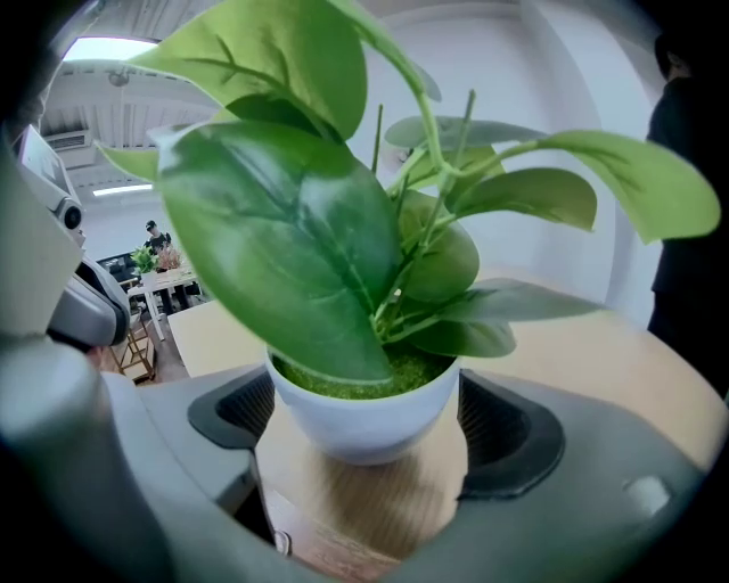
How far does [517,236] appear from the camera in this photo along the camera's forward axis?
26.43 inches

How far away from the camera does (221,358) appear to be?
16.7cm

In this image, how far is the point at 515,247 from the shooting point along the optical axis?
68.8cm

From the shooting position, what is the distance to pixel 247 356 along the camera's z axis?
174 millimetres

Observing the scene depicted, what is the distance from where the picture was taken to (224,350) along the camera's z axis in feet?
0.603

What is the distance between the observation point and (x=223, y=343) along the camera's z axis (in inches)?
7.82

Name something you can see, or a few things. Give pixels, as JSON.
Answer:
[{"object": "white pot", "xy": [366, 409]}]

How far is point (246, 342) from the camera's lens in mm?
204

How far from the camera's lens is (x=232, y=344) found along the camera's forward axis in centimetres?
19.7
